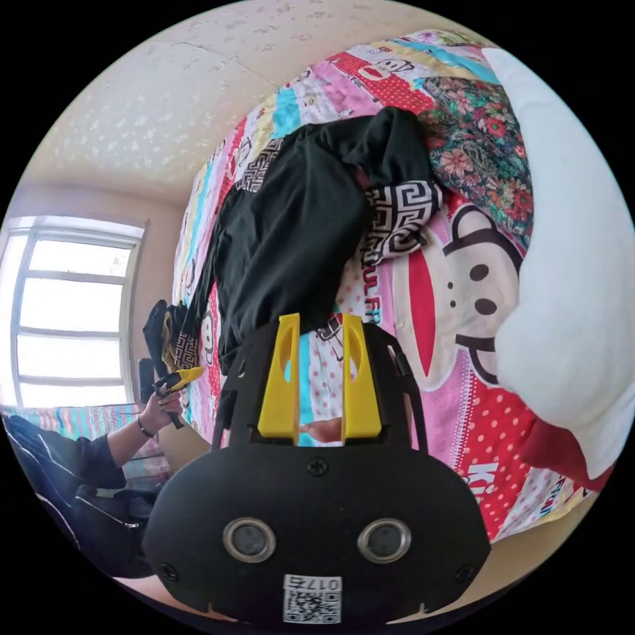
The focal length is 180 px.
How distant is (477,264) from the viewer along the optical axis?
142 millimetres

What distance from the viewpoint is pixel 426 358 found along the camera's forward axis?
7.52 inches

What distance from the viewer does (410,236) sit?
0.634ft

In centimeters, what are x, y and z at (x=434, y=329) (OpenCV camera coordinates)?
(13.4, 0.7, 18.6)

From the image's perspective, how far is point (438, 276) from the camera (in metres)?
0.179

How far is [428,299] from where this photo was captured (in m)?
0.189

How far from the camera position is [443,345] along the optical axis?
17.8 centimetres

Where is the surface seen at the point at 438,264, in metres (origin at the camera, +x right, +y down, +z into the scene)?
(0.139, -0.067, 0.179)

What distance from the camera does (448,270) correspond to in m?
0.170

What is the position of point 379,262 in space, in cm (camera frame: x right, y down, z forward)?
(8.0, -7.6, 22.0)

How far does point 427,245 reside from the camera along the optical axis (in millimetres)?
186

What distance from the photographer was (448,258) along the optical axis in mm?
170
